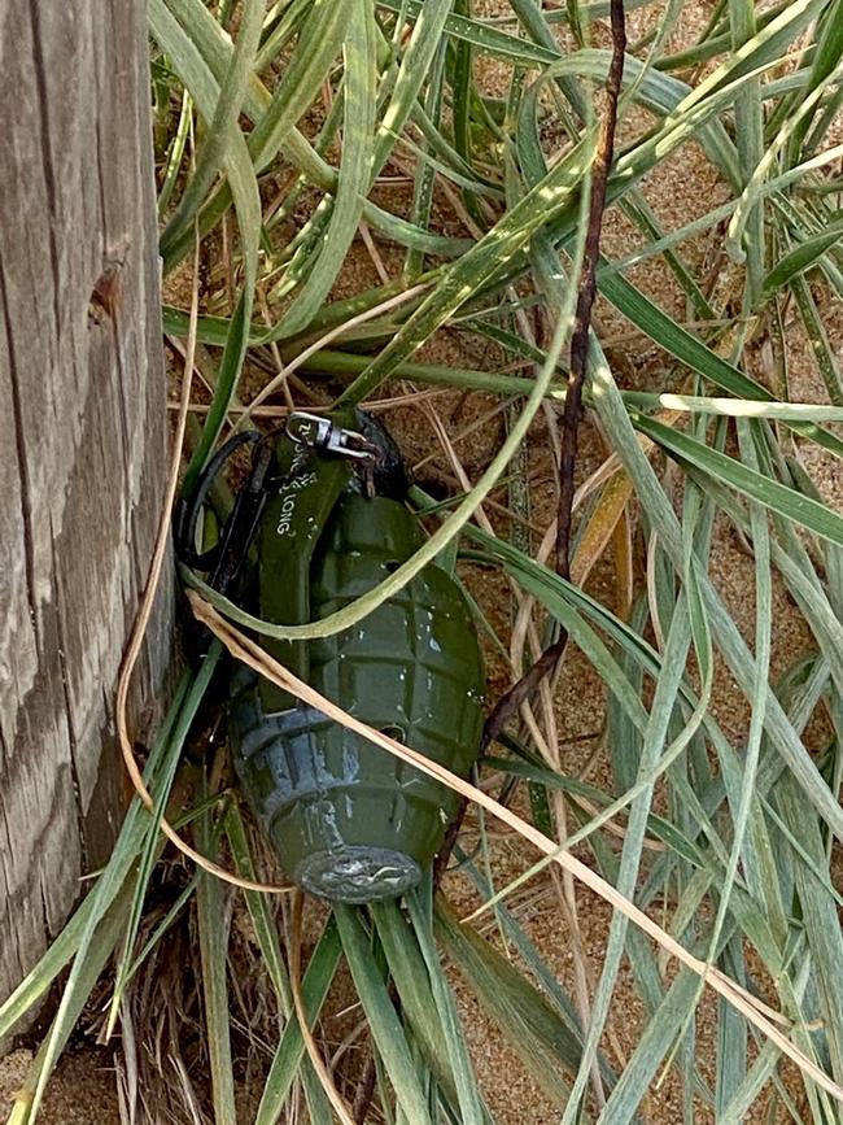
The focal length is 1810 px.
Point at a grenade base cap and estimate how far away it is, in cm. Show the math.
Position in the image: (358, 873)
Opposite edges: (292, 875), (420, 872)
Apparent size = √((420 − 292)² + (875 − 872)²) = 128 px
True size ≈ 2.8 cm
Depth = focal length × true size / apparent size = 1810 × 2.8 / 128 = 39.6 cm
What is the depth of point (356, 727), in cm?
37.6
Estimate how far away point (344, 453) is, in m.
0.407
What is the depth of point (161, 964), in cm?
47.0
